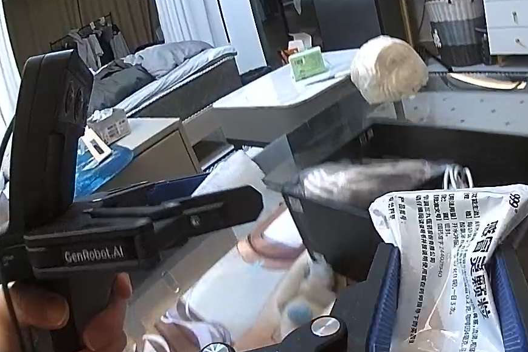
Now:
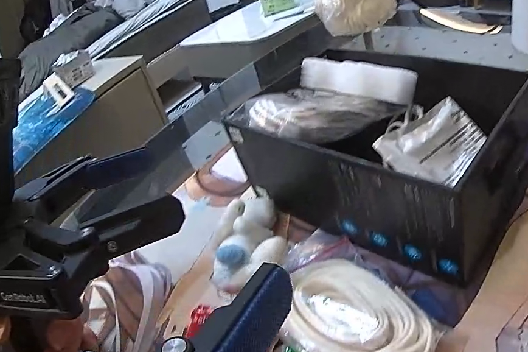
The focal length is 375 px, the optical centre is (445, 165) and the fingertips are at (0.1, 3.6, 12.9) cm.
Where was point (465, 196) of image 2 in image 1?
[520, 252]
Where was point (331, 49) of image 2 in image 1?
[373, 121]
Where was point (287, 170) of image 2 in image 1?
[344, 236]
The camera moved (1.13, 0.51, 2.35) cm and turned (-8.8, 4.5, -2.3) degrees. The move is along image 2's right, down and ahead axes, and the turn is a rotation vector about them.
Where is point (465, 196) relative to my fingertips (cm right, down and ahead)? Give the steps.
Same point in image 1: (520, 252)
Lens distortion: too large to triangulate
Depth by eye ≈ 15.8 cm
Right of the camera = (x - centre x) × depth / focal length = (465 - 445) × 15.8 / 375 = 0.8 cm
Down from the camera = (y - centre y) × depth / focal length = (196 - 165) × 15.8 / 375 = 1.3 cm
Offset = (right, down, depth) - fingertips = (0.8, 1.3, 15.8) - (0.1, 3.6, 12.9) = (0.7, -2.3, 2.9) cm
Between the fingers? no
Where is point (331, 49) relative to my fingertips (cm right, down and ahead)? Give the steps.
Same point in image 1: (373, 121)
Lens distortion: too large to triangulate
Depth by eye ≈ 29.3 cm
Right of the camera ≈ -9.6 cm
Down from the camera ≈ -9.7 cm
Offset = (right, down, depth) - fingertips = (-9.6, -9.7, 29.3) - (0.1, 3.6, 12.9) = (-9.7, -13.3, 16.4) cm
Between the fingers? no
